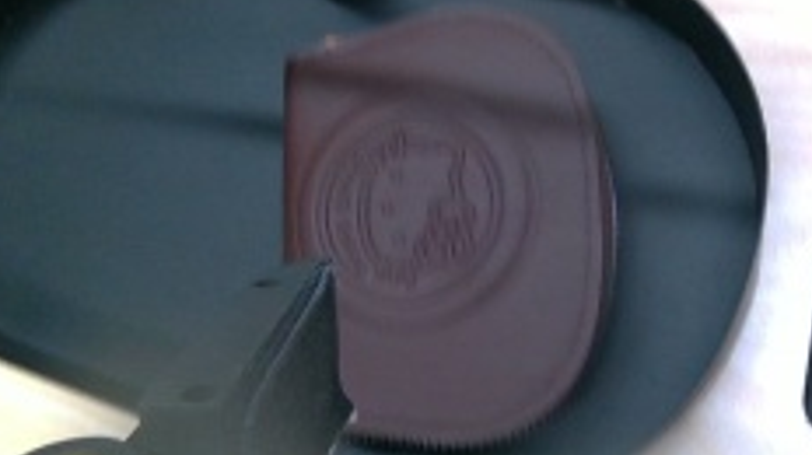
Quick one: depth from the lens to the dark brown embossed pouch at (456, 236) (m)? 0.183 m
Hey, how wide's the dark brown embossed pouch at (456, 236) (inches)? 3.3 in
